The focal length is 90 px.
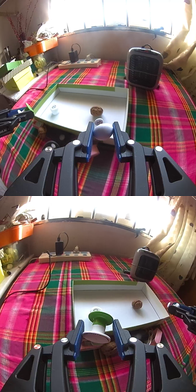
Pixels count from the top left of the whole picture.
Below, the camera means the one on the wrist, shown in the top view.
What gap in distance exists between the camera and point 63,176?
3.9cm

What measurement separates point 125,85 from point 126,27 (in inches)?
15.02

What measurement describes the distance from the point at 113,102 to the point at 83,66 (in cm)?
30.4

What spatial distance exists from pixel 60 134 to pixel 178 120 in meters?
0.30

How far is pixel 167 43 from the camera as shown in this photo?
1.166 feet

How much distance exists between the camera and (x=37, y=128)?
207mm

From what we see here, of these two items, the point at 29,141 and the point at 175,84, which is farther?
the point at 175,84

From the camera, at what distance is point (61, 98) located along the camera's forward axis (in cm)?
29.0

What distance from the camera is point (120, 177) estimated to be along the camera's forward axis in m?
0.11

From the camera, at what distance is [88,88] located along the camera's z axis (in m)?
0.28

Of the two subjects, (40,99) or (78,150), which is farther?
(40,99)

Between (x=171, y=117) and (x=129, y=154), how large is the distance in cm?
21.3

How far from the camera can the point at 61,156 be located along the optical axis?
6.2cm

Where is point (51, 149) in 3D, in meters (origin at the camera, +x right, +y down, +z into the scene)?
(-0.041, 0.044, 0.064)

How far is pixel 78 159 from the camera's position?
6.4 centimetres

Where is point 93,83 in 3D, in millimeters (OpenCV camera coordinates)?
(-17, -55, 340)

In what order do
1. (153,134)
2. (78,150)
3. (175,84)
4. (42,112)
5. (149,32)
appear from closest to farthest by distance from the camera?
(78,150) < (153,134) < (42,112) < (175,84) < (149,32)
